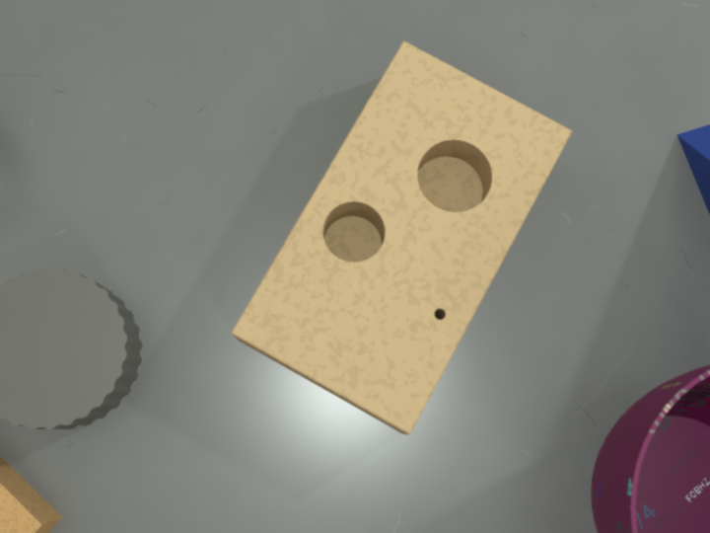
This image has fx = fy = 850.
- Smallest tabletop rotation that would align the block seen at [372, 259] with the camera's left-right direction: 61°
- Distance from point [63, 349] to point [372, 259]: 0.111 meters
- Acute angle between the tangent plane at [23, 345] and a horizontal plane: 0°
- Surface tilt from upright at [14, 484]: 0°
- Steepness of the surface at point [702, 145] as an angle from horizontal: 44°
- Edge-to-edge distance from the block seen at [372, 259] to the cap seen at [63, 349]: 0.036 meters
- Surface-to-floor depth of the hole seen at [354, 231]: 0.022 meters
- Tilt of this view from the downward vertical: 11°
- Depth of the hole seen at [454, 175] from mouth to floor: 0.020 meters
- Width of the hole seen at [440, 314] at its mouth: 0.004 meters
